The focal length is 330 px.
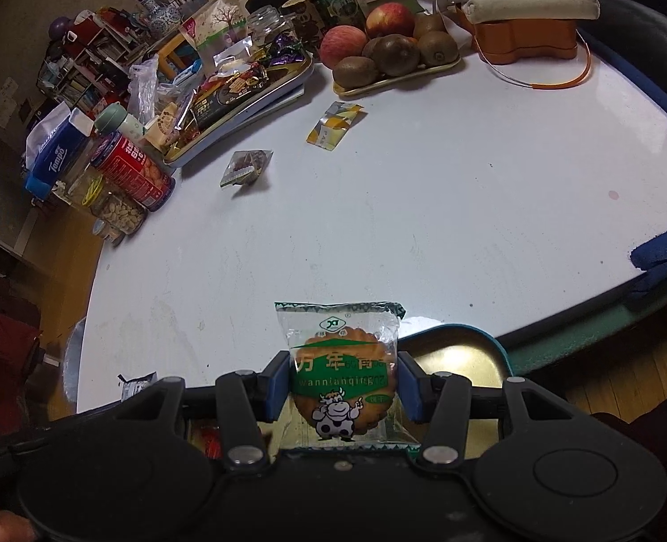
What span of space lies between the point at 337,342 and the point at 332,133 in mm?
326

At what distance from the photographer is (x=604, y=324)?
0.22m

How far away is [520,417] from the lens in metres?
0.06

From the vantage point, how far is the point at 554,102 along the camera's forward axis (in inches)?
11.05

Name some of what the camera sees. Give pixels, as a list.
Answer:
- gold tin (453,365)
- clear cookie packet (342,370)

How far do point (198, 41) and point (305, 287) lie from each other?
0.68 metres

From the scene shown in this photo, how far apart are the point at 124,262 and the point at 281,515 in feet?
2.02

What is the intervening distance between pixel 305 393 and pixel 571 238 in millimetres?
241

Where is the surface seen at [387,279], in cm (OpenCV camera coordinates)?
(4.6, 0.7, 28.2)

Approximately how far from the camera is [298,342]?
0.14m

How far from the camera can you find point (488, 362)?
20.4 centimetres

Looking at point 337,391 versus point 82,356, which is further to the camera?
point 82,356

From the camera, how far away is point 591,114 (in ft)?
0.83

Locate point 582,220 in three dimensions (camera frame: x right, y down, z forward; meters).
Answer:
(0.210, -0.044, 0.222)

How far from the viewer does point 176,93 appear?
27.92 inches

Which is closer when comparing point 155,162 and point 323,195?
point 323,195

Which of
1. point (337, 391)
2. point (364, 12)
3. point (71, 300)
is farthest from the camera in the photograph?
point (71, 300)

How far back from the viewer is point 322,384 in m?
0.12
